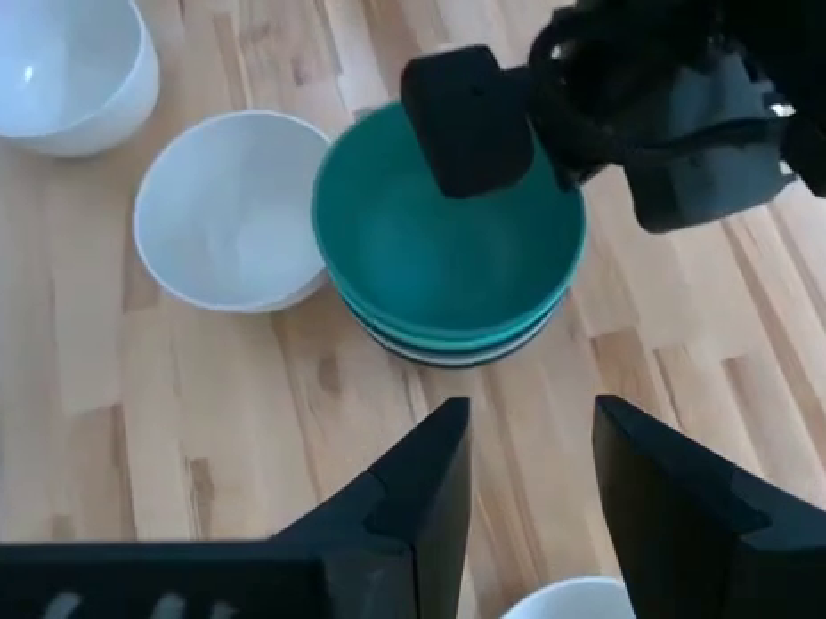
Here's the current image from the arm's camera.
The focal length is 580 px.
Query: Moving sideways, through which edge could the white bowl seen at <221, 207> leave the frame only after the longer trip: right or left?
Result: right
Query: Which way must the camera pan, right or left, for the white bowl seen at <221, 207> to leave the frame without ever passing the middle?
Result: right
